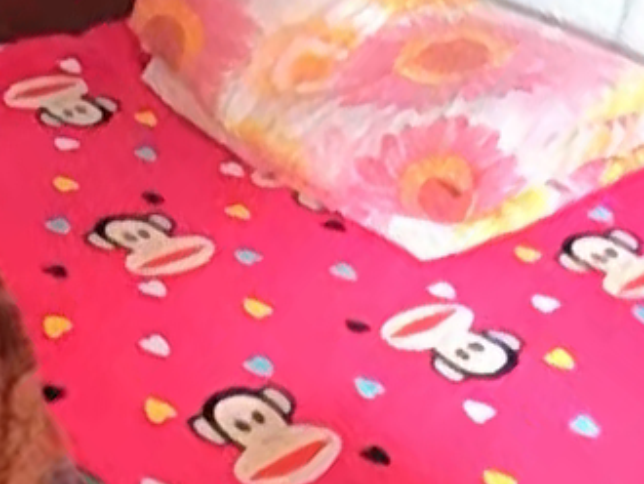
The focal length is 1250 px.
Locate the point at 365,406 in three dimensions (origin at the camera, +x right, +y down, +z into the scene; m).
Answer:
(0.046, 0.173, 1.309)

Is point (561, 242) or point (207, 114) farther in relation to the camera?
point (207, 114)

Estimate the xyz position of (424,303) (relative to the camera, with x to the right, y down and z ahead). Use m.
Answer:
(0.123, 0.074, 1.500)

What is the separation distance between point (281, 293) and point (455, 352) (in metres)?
0.22

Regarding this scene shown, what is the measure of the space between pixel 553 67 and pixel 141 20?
59.9cm

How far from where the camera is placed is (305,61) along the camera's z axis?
1.80 m

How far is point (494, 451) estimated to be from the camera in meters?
1.28

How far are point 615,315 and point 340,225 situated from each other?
357 millimetres

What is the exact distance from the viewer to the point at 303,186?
5.400 ft

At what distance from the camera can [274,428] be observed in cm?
126.4

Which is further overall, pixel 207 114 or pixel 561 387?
pixel 207 114

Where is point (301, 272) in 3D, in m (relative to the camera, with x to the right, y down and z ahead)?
(-0.025, 0.037, 1.539)

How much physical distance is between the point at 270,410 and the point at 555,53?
2.167 ft

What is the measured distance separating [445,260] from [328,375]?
0.24 meters

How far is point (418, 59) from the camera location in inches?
69.05

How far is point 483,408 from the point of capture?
133.3 cm

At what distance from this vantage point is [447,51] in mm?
1712

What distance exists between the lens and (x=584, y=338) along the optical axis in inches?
56.16

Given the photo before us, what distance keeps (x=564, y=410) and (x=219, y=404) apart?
14.59 inches

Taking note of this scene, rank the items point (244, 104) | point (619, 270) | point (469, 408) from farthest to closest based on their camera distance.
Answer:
point (244, 104), point (619, 270), point (469, 408)

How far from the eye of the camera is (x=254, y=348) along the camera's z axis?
144.3 centimetres

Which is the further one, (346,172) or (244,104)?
(244,104)

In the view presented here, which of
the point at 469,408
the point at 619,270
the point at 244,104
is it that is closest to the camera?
the point at 469,408
